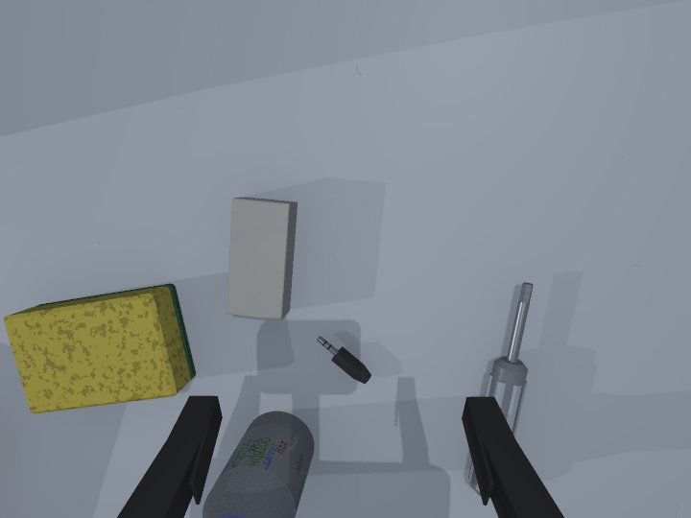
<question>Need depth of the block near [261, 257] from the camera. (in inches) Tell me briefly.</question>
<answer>Estimated at 9 inches.</answer>
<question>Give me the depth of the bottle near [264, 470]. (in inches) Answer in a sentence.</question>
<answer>The camera is 9 inches from the bottle near [264, 470].</answer>
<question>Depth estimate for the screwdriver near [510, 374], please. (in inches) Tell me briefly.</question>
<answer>Estimated at 9 inches.</answer>
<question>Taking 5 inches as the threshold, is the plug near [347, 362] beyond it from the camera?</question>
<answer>yes</answer>
